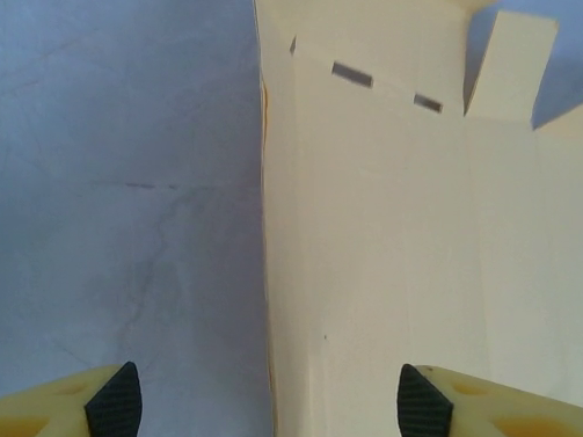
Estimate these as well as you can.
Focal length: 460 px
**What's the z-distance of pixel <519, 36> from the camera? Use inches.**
The distance between the lens and pixel <519, 36> is 8.0 inches.

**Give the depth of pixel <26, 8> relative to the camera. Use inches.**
The camera is separated from pixel <26, 8> by 6.2 inches.

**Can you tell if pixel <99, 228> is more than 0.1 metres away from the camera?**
yes

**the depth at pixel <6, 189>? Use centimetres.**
From the viewpoint of this photo, pixel <6, 189> is 14.6 centimetres away.

